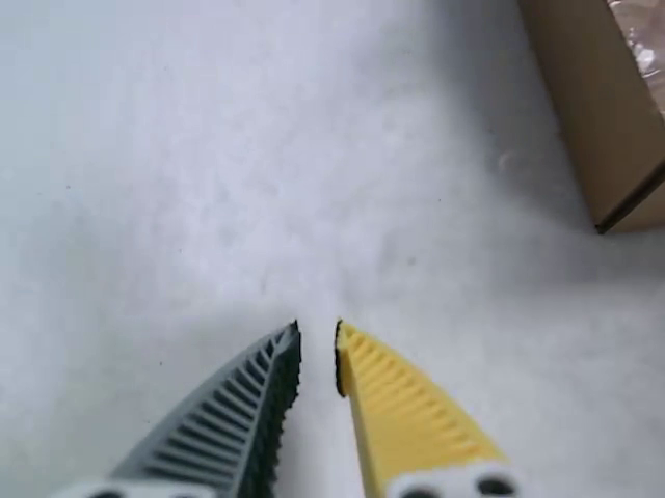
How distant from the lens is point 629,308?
0.517 ft

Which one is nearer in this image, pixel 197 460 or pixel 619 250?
pixel 197 460

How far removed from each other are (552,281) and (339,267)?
74 mm

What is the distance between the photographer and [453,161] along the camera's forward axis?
0.181 metres

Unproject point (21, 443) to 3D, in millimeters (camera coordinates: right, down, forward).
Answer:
(-108, 67, 161)

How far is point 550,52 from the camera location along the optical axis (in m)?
0.178

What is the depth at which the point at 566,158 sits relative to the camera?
177mm

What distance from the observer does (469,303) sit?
6.44 inches

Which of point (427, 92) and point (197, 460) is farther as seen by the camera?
point (427, 92)

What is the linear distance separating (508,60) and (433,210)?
0.240 ft

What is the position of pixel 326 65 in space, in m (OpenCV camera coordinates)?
(-0.003, -0.078, 0.199)

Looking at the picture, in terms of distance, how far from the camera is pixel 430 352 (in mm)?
159

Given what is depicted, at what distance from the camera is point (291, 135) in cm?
19.0

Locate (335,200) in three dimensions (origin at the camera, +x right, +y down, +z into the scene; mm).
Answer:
(1, -19, 180)

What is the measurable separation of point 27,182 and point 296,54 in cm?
12.4

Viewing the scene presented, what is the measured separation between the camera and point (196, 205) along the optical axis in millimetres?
185

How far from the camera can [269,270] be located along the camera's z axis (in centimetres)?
17.5

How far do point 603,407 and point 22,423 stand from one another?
7.68 inches

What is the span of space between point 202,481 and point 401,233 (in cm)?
11.6

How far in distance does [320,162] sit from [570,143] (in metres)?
0.094

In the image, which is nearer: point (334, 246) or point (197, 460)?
point (197, 460)
